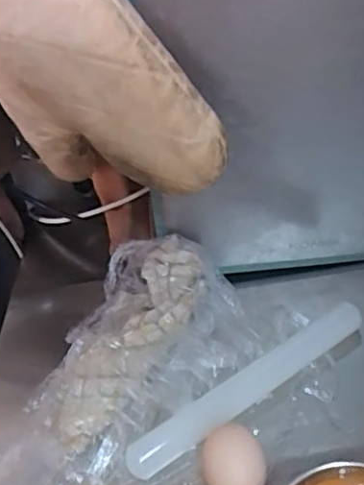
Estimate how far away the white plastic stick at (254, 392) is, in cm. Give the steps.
Edges: (128, 470), (358, 309)
True size ≈ 21.9 cm
Apparent size = √((358 − 128)² + (470 − 309)²) = 281 px
Focal length ≈ 570 px
Depth = focal length × true size ÷ apparent size = 570 × 21.9 ÷ 281 = 44.4 cm
